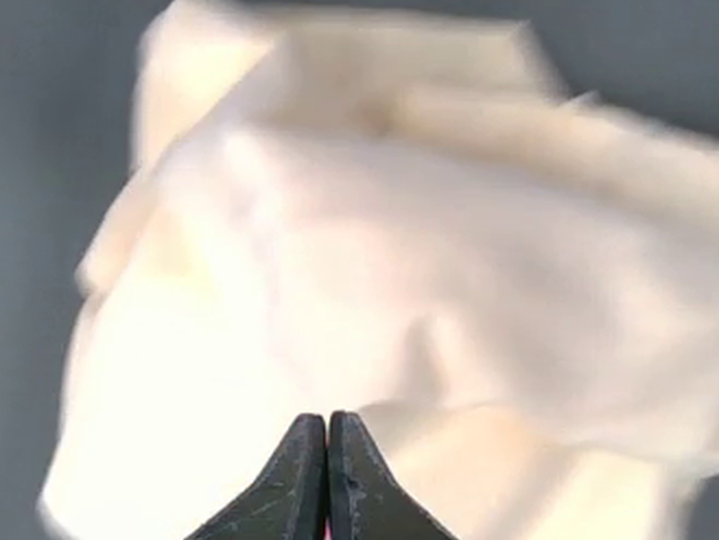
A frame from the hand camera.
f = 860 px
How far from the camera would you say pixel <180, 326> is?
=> 316 mm, roughly.
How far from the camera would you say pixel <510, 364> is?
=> 239 mm, roughly.
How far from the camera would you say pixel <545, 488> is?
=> 256 mm, roughly.
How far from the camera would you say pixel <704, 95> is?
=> 292 mm, roughly.
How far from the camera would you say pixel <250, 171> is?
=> 272 mm, roughly.
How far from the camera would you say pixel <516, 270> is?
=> 249 mm, roughly.
